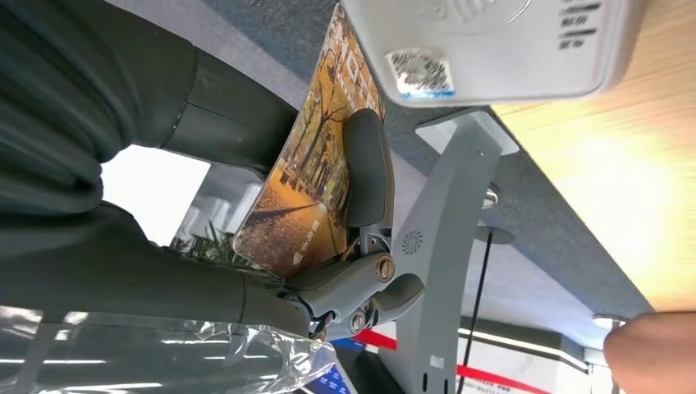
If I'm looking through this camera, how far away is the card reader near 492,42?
11.7 centimeters
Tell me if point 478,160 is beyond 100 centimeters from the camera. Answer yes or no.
yes
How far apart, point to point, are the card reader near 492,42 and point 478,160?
134.7 centimeters
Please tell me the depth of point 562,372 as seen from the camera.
445.0 centimeters
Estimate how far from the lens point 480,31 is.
11.5 centimeters
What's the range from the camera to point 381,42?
13.3 centimeters
